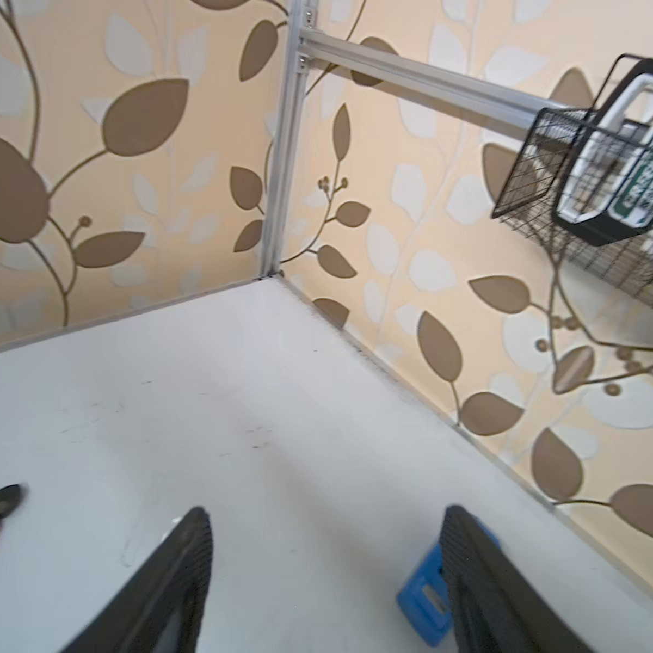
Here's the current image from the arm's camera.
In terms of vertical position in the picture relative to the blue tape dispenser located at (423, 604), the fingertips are further up.
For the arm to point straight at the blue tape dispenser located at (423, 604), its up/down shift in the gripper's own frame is 306 millimeters down.
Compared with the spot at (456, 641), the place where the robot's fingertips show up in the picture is higher.
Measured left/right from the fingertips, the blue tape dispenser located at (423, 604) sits 96 millimeters to the right.
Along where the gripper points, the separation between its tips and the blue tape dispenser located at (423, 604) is 143 millimeters.
